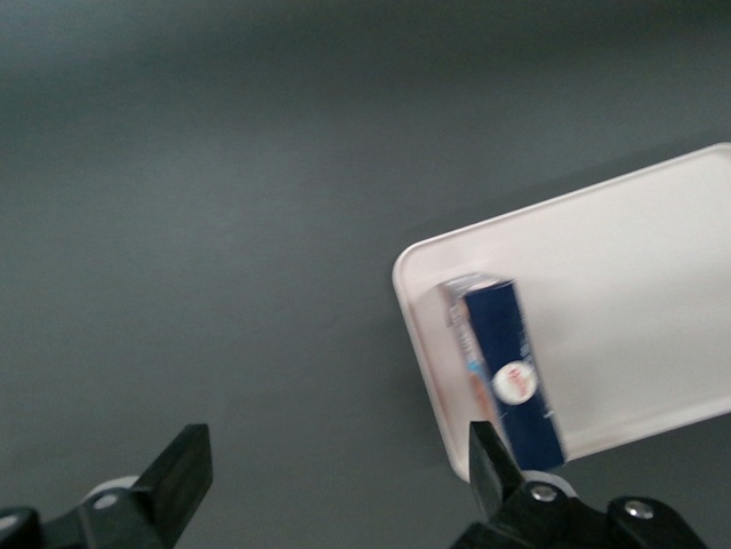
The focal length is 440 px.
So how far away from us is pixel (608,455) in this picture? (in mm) approx. 457 millimetres
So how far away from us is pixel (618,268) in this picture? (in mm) approx. 446 millimetres
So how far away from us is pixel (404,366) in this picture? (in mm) approx. 461 millimetres
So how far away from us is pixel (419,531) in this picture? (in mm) approx. 468 millimetres
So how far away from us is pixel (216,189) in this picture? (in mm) approx. 460 millimetres
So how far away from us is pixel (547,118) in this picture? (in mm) approx. 449 millimetres
